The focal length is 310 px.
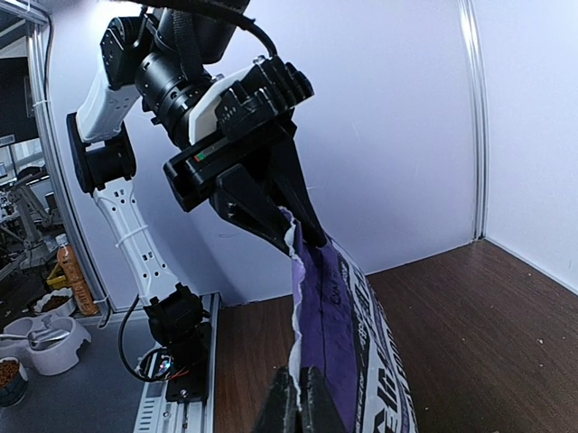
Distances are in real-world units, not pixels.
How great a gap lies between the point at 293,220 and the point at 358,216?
0.523 metres

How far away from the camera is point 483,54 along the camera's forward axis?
1.951 ft

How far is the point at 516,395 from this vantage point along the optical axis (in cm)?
29.3

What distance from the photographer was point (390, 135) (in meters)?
0.650

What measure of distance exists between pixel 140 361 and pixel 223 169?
497 millimetres

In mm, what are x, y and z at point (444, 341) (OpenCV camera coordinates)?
(249, 209, 434)

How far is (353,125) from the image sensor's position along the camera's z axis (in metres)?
0.629

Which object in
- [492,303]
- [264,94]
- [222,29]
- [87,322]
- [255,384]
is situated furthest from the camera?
[87,322]

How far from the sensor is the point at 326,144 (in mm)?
632

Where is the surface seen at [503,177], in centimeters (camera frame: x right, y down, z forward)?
(52.9, -9.4, 64.5)

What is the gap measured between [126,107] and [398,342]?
0.530 meters

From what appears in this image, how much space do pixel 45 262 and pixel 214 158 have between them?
1.252 metres

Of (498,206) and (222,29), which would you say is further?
(498,206)

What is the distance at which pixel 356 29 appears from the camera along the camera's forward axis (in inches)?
22.15

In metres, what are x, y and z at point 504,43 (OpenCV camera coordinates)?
(0.489, -0.397, 0.516)

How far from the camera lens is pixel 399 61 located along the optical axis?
1.968ft

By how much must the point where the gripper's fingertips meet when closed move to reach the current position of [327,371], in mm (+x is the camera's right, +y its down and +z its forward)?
(11, 6, 16)

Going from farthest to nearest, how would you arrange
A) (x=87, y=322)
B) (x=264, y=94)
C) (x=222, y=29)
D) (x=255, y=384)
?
(x=87, y=322) > (x=255, y=384) > (x=222, y=29) > (x=264, y=94)

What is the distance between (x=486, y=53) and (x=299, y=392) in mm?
831

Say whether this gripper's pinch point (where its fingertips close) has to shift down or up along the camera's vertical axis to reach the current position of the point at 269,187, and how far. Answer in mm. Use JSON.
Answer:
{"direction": "up", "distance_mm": 72}

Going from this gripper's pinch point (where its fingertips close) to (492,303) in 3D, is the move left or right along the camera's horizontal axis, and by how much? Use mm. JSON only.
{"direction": "right", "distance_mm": 378}

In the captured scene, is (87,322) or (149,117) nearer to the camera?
(149,117)

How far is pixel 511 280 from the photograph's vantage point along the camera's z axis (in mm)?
530

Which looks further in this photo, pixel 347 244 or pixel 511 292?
pixel 347 244

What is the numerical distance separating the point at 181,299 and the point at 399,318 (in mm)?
377

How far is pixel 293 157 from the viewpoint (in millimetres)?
200

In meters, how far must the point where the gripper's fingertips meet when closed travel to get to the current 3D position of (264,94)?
0.107
